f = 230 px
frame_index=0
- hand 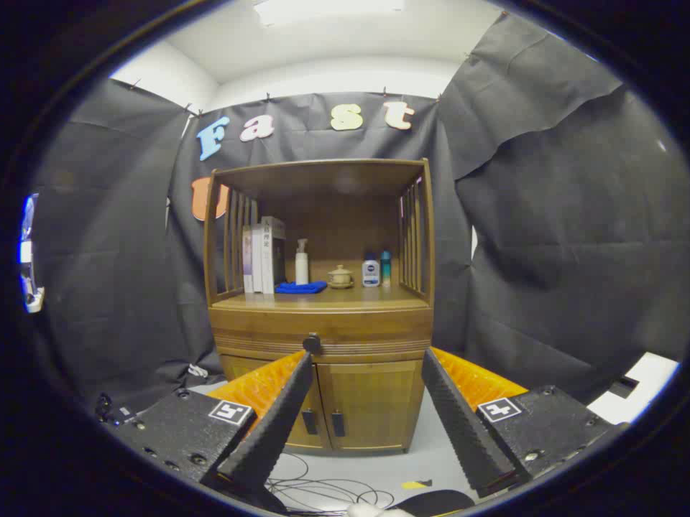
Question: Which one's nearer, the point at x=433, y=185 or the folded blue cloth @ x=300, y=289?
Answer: The folded blue cloth @ x=300, y=289

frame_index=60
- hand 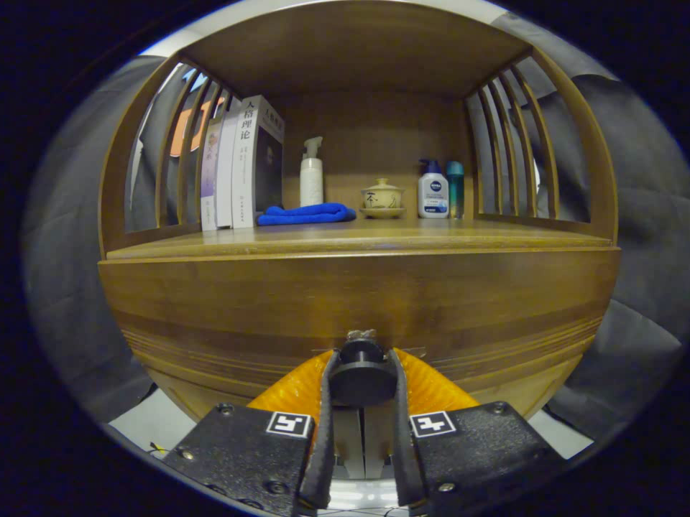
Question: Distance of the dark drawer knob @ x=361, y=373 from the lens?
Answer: 9.7 centimeters

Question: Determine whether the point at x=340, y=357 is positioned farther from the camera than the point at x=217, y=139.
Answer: No

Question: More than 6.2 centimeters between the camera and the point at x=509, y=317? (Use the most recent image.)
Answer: Yes

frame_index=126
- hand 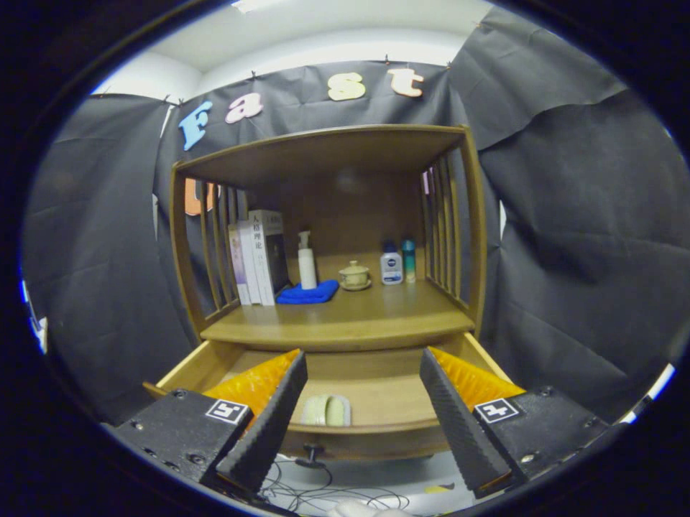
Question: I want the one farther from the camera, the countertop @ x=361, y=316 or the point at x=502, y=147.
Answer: The point at x=502, y=147

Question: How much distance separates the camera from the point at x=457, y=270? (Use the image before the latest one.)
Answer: 12.4 centimeters

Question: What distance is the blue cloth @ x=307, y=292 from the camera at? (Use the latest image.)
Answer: 58.3 centimeters

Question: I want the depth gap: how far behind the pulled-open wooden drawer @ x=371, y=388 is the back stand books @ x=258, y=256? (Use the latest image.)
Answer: 19.3 centimeters

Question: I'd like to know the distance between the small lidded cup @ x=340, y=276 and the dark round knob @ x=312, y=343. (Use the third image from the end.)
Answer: 34.9 centimeters

